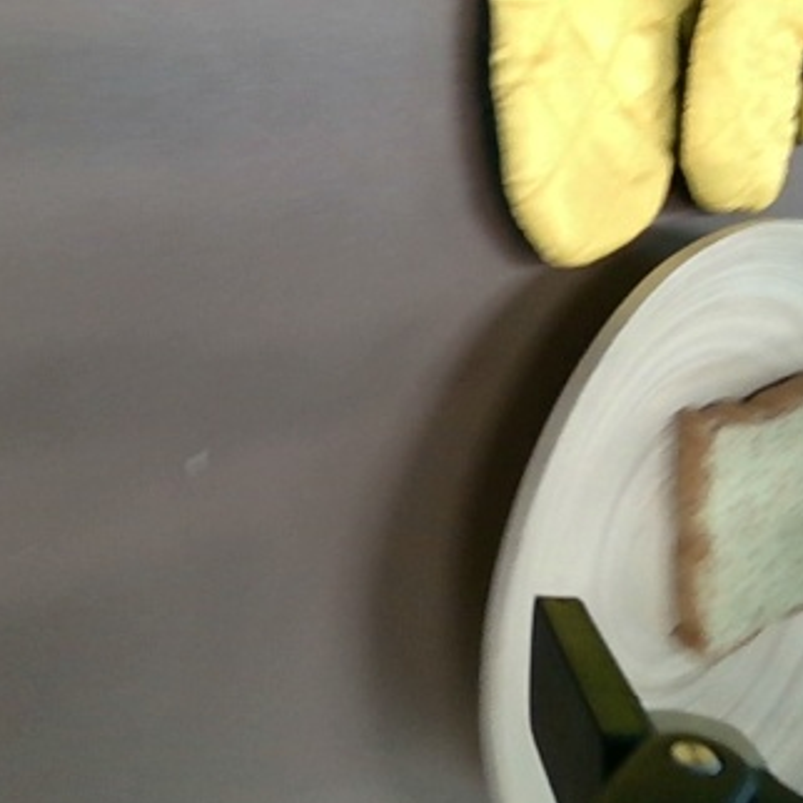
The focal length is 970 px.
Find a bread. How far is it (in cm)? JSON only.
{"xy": [799, 502], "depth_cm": 42.7}
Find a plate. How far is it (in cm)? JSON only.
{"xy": [624, 502], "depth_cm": 39.6}
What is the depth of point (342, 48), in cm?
31.5
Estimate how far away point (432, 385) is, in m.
0.354
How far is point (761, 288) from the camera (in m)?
0.404
